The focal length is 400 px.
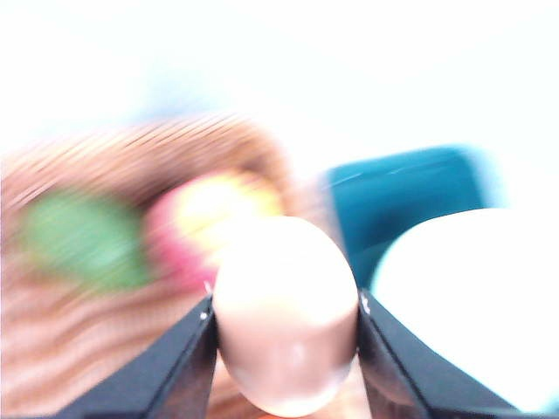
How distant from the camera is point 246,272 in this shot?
0.338 ft

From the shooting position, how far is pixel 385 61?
393mm

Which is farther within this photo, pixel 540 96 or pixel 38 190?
pixel 540 96

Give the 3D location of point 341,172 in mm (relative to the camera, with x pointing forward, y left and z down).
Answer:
(344, -44, -32)

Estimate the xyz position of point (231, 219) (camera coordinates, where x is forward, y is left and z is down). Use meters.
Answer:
(0.239, 0.036, 0.006)

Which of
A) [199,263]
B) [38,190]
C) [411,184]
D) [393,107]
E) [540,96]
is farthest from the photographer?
[540,96]

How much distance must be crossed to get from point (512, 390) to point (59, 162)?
1.076ft

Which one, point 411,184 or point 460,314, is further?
point 411,184

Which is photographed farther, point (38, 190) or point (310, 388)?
point (38, 190)

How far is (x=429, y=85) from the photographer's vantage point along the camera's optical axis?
0.395 m

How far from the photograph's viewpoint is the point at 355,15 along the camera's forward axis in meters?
0.401

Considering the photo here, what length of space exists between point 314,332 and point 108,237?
18.2 centimetres

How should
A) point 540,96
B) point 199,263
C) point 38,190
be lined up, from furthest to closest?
point 540,96 > point 38,190 > point 199,263

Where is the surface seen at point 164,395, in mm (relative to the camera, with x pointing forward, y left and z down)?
(76, 24, 36)

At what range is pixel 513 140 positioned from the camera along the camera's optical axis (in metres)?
0.395

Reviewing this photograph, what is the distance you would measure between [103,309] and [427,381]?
0.249 m

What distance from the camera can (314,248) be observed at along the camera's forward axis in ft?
0.351

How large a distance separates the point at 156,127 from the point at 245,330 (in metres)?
0.196

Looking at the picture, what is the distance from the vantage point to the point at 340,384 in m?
0.109

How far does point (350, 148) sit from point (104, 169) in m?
0.202

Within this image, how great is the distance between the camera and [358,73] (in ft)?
1.254

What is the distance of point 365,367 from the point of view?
105 millimetres

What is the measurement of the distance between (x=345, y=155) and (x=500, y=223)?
0.135 m
